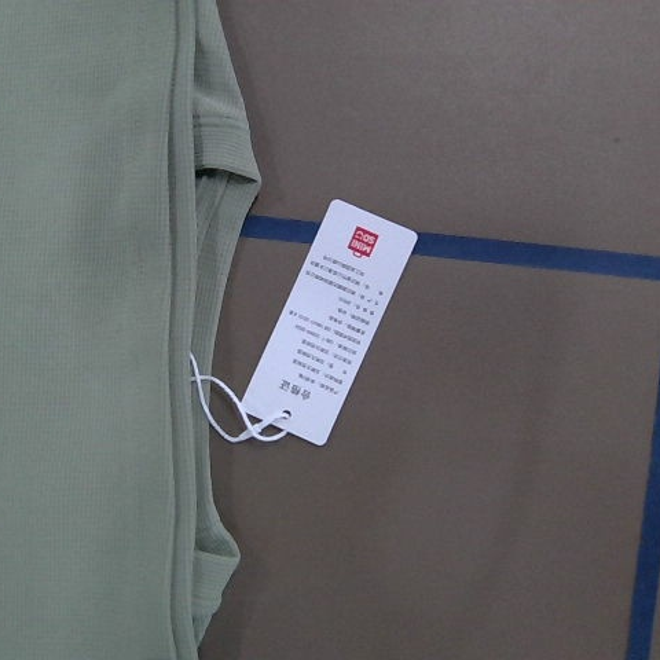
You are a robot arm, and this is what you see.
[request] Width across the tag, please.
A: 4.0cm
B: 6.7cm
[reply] A
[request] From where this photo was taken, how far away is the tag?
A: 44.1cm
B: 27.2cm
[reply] B
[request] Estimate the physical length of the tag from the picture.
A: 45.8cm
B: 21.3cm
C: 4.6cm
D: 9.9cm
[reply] D
